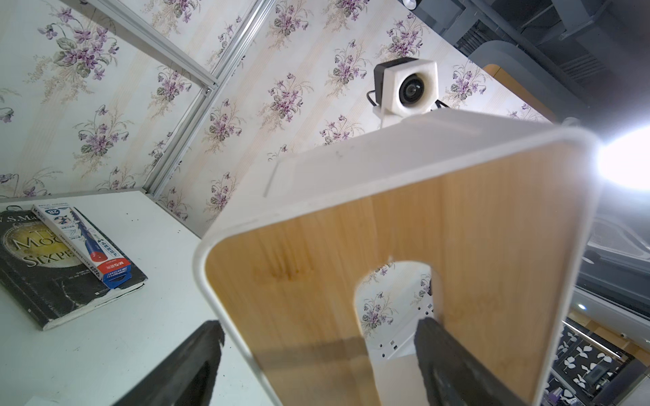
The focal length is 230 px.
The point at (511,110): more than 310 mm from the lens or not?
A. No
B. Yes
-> B
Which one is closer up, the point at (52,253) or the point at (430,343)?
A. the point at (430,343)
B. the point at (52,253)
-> A
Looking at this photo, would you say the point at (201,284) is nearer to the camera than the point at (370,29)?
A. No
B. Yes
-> B
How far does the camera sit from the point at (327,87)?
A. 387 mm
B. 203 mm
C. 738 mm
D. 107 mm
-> C
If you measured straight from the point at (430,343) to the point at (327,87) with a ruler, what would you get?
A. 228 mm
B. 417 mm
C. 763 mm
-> C
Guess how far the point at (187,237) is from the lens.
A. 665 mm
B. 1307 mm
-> A
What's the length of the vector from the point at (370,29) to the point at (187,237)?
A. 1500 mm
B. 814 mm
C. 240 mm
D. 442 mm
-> B
